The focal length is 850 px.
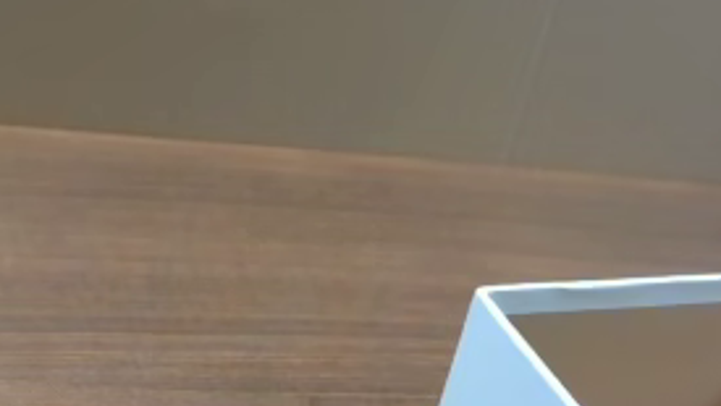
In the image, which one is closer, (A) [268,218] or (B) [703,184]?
(A) [268,218]

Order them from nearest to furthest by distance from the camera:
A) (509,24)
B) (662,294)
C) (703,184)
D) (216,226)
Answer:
1. (662,294)
2. (216,226)
3. (509,24)
4. (703,184)

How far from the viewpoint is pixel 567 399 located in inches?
9.56

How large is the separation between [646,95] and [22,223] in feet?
1.470

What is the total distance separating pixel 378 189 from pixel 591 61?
0.179m

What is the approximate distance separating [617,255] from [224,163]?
26.2 centimetres

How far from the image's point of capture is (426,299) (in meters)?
0.474

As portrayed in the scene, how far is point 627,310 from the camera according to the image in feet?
1.048

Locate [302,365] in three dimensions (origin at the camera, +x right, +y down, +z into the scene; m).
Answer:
(-0.028, 0.077, 0.399)

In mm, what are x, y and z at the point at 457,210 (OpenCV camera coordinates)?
(62, 6, 578)

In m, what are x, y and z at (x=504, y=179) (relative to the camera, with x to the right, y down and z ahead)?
(0.102, -0.016, 0.640)

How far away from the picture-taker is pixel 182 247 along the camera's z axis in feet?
1.548

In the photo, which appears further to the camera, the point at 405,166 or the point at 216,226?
the point at 405,166

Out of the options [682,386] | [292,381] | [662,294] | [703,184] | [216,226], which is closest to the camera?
[662,294]

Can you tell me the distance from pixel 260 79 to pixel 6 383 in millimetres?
304

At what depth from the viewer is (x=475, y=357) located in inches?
11.40

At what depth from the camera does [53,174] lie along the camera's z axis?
519 mm

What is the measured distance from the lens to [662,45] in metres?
0.635

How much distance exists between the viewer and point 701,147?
27.02 inches

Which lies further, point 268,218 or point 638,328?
point 268,218

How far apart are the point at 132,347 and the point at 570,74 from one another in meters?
0.387

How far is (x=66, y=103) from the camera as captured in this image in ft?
1.866

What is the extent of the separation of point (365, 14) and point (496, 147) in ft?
0.484
